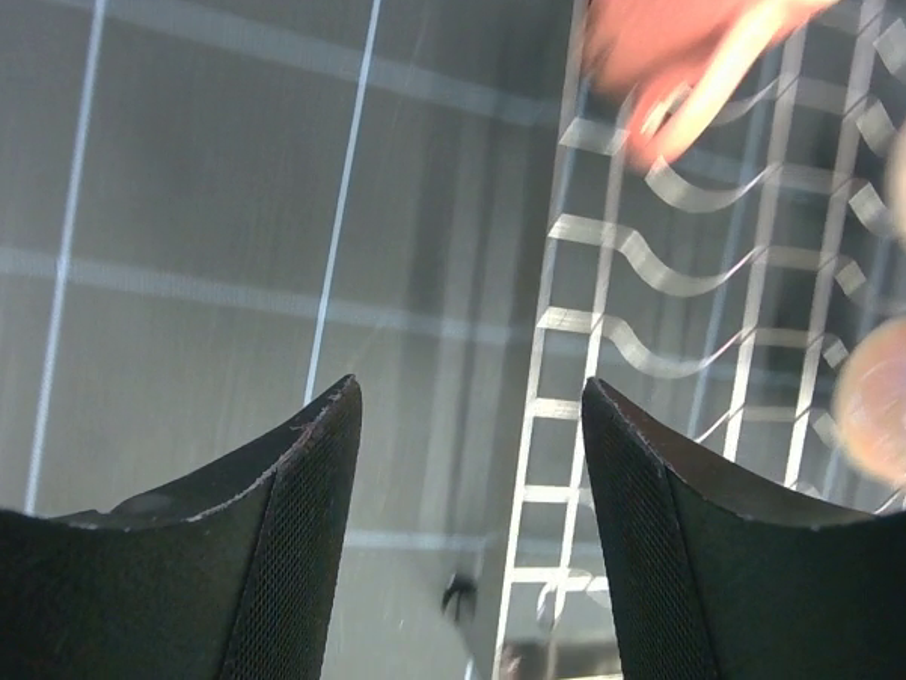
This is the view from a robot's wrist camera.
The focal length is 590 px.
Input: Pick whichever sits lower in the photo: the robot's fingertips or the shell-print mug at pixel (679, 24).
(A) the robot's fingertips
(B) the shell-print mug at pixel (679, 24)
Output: (A) the robot's fingertips
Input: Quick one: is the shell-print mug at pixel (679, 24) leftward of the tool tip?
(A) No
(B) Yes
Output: (A) No
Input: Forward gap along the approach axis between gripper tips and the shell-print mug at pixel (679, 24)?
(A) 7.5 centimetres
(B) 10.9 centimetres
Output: (B) 10.9 centimetres
